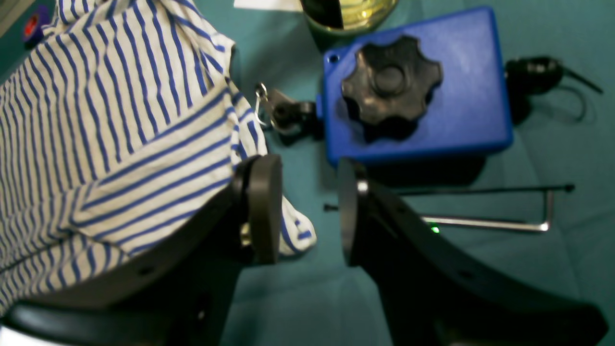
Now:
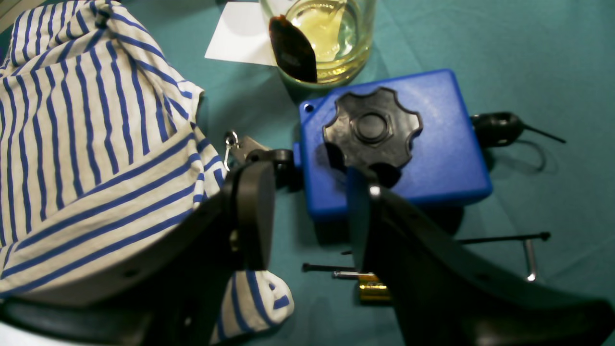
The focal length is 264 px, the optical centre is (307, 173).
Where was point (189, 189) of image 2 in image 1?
[227, 138]
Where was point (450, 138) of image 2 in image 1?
[476, 88]
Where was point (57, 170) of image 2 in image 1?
[124, 121]
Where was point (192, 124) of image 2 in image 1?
[226, 78]
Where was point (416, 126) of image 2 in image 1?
[436, 77]
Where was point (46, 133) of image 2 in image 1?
[109, 88]
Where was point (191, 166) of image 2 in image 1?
[228, 118]
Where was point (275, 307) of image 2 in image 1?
[299, 238]
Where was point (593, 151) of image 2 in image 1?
out of view
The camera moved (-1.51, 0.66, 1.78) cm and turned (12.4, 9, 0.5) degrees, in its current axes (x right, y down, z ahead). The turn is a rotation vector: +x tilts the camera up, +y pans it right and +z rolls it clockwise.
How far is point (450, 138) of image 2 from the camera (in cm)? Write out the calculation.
Match in image 1: (476, 88)
Lens distortion: small
Corrected for the turn = (476, 88) rotated by (-12.4, -9, -0.5) degrees = (416, 151)
Shift in x = 416 - 450 = -34 px
Pixels from centre = 416 - 307 = 109 px
Depth = (focal length · move right - pixels from centre · move ahead) / shift = (264 · (-1.51) - 109 · 1.78) / (-34) = (-398.64 - 194.02) / (-34) = -592.66 / (-34) = 17.4 cm
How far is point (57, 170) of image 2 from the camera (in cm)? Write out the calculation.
Match in image 1: (124, 121)
Lens distortion: small
Corrected for the turn = (124, 121) rotated by (-12.4, -9, -0.5) degrees = (59, 178)
Shift in y = 178 - 170 = 8 px, too small to triangulate
Depth by eye ≈ 23.0 cm
